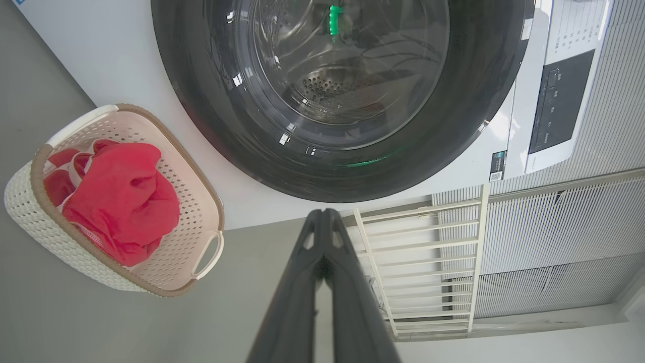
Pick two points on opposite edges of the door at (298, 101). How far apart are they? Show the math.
Actual size ≈ 47.2 cm
Edges: (180, 101), (503, 101)
Apparent size = 503 - 180 = 323 px
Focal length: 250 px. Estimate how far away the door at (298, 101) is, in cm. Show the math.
Depth = focal length · actual size / apparent size = 250 · 47.2 / 323 = 36.5 cm
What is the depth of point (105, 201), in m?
0.32
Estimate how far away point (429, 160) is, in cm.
42.2
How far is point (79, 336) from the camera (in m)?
0.37
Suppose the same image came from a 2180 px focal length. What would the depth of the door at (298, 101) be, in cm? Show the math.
Depth = focal length · actual size / apparent size = 2180 · 47.2 / 323 = 318.6 cm
